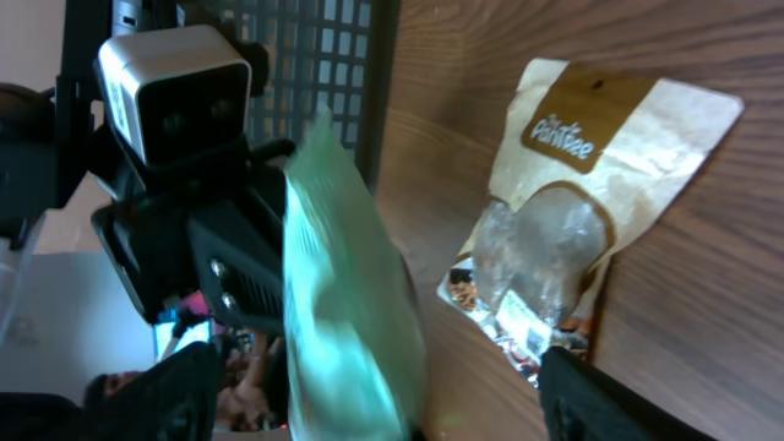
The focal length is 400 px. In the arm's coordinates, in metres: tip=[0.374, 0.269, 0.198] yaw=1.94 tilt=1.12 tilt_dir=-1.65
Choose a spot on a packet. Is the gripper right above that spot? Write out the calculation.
Packet: at (614, 135)
Spot straight below the gripper: (763, 286)
Error right in the picture: about -0.060 m
Error up in the picture: about 0.080 m
Picture right, in the arm's axes = (cos(yaw), sin(yaw)) = (cos(1.94), sin(1.94)) = (-0.361, 0.933)
Picture up, in the arm's axes = (-sin(yaw), cos(yaw)) = (-0.933, -0.361)
Move = error right * picture right + error up * picture up = -0.060 * (-0.361, 0.933) + 0.080 * (-0.933, -0.361) = (-0.053, -0.085) m
Goal = tip + move = (0.374, 0.269) + (-0.053, -0.085) = (0.321, 0.184) m
Length of the move = sqrt((-0.053)^2 + (-0.085)^2) = 0.100 m
Lined up (within 0.02 m)? 0.100 >= 0.02, so no
